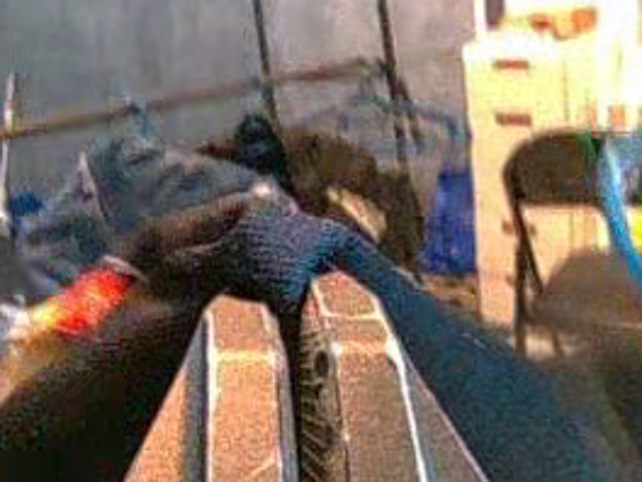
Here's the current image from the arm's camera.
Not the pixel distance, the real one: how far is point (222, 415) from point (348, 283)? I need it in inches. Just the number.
1
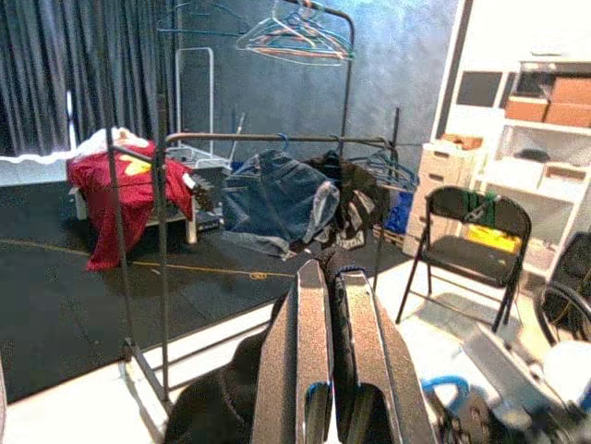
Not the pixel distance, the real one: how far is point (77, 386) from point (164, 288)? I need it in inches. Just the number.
21
